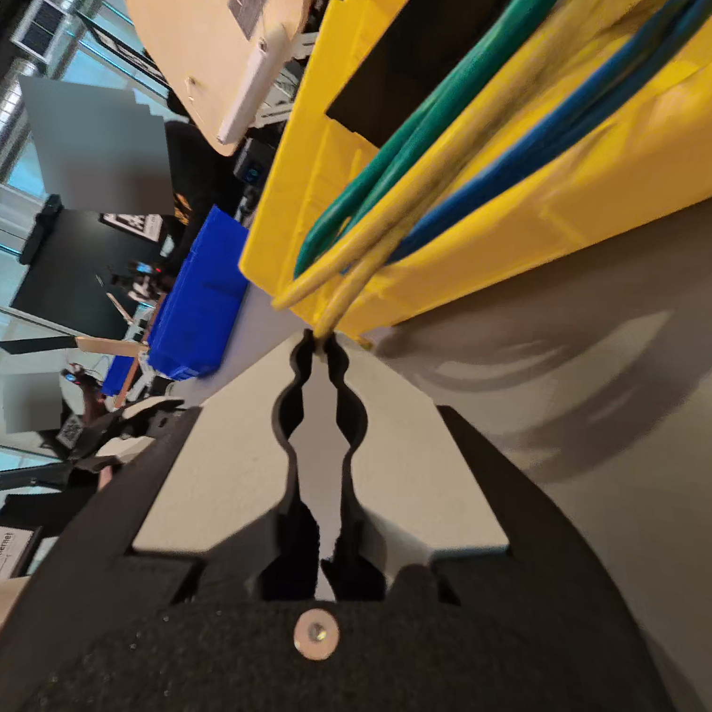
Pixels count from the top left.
Has the spot at pixel (203, 313) got more than 0.3m of space between it and the camera? (yes/no)
Yes.
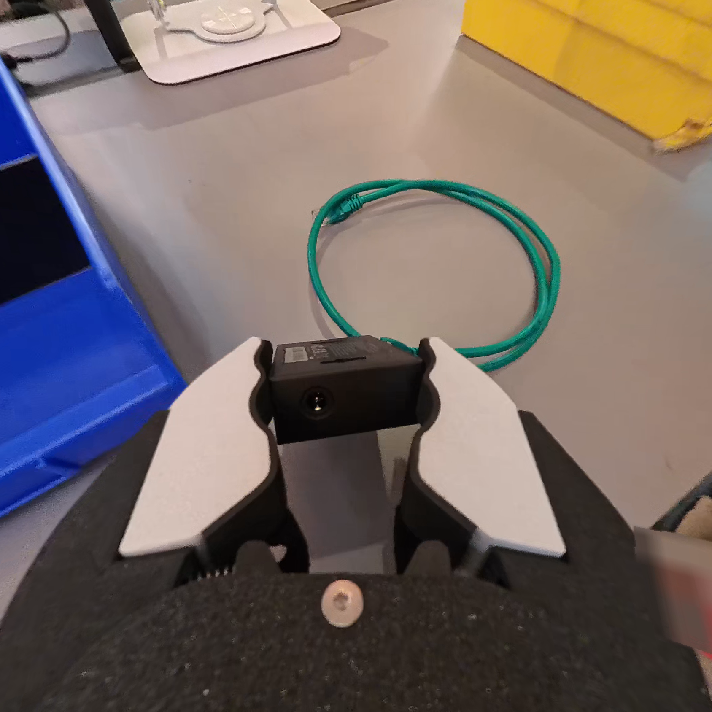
Has the spot at pixel (13, 117) got more than 0.5m of space between it and the camera? (yes/no)
No.
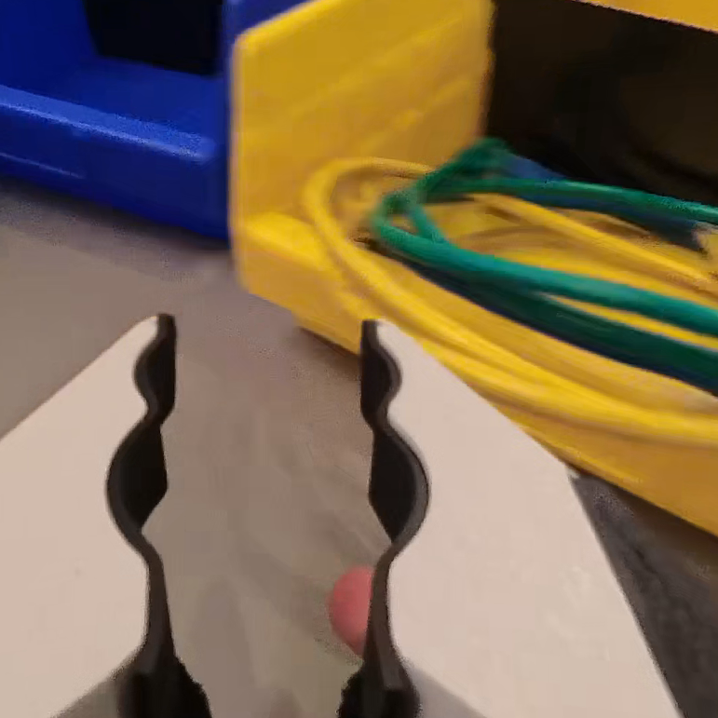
Has the spot at pixel (559, 477) got more than 0.056m of space between it and the camera? (yes/no)
Yes.
